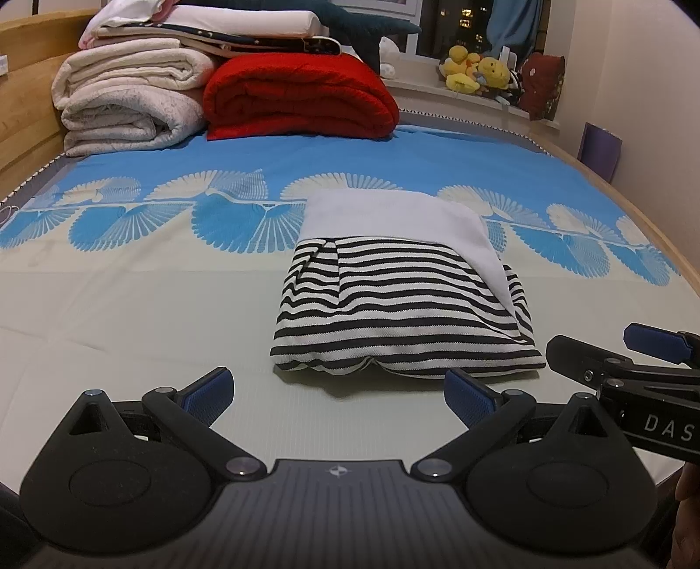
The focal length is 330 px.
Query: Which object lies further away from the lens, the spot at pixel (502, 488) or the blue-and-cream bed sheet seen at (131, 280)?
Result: the blue-and-cream bed sheet seen at (131, 280)
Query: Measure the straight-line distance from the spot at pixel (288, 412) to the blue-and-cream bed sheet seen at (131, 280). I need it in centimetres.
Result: around 29 centimetres
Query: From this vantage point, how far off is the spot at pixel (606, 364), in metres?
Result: around 0.10 metres
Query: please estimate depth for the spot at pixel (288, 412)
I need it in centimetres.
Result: around 28 centimetres
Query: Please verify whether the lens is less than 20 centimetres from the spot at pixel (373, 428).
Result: no
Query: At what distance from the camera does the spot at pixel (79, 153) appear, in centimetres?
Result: around 76 centimetres
